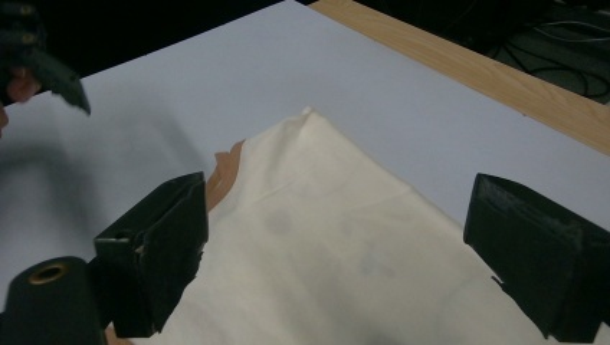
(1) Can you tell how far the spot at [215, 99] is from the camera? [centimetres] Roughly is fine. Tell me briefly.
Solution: In this image, the depth of the spot at [215, 99] is roughly 35 cm.
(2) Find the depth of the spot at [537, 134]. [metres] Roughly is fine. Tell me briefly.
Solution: The depth of the spot at [537, 134] is 0.27 m.
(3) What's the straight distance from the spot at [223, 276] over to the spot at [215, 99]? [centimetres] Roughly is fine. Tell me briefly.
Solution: From the spot at [223, 276] to the spot at [215, 99] it is 21 cm.
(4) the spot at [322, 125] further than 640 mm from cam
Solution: No
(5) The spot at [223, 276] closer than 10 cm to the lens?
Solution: No
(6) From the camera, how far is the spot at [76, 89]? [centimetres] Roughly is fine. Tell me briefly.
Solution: The range from the camera to the spot at [76, 89] is 18 cm.
